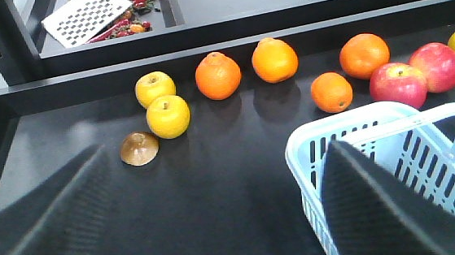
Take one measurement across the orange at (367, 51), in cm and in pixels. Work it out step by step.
Real size ≈ 9.2 cm
Edge pixels: (346, 73), (381, 38)
Apparent size = √((381 − 346)² + (73 − 38)²) = 49 px
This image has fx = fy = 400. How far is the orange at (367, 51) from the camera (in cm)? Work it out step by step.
Distance from the camera = focal length × real size ÷ apparent size = 400 × 9.2 ÷ 49 = 75.1 cm
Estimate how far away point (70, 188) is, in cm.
8.9
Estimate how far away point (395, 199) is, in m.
0.084
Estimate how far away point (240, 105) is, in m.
0.808
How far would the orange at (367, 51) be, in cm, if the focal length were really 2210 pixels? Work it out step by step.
Distance from the camera = focal length × real size ÷ apparent size = 2210 × 9.2 ÷ 49 = 414.9 cm
